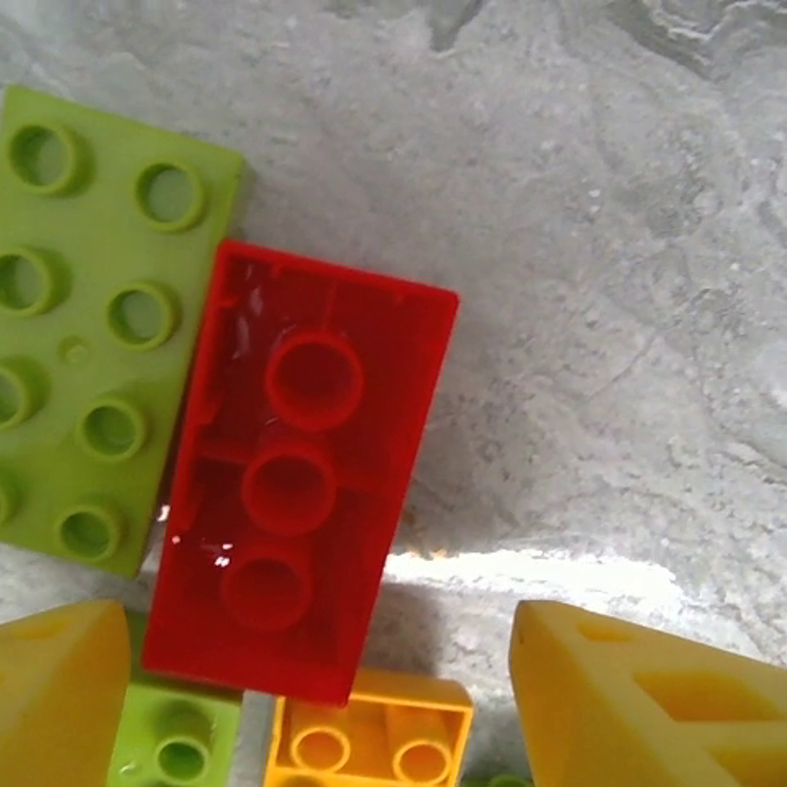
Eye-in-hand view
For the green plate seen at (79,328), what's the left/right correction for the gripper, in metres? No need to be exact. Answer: Left by 0.03 m.
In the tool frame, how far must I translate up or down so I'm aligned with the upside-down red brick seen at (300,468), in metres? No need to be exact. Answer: Up by 0.02 m.
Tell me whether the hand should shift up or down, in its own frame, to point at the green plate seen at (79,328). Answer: Up.
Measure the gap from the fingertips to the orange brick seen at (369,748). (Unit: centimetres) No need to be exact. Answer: ~3 cm.
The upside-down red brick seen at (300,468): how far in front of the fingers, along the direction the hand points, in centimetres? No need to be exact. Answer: ~1 cm.
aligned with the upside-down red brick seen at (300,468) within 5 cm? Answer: Yes.
